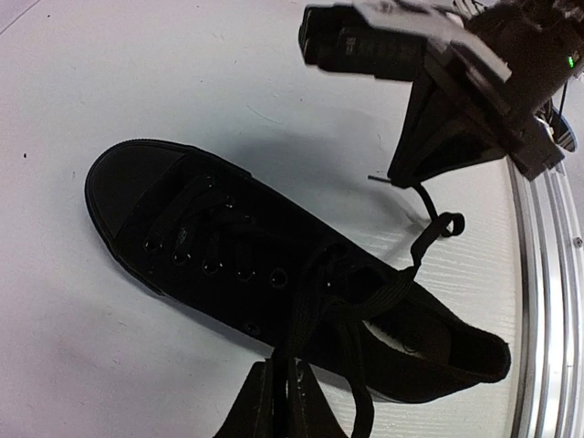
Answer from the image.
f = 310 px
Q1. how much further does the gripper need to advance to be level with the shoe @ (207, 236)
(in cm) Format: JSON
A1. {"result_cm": 6.4}

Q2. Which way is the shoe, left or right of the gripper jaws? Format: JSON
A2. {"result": "left"}

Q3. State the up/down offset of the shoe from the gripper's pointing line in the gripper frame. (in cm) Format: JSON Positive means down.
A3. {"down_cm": -1.4}

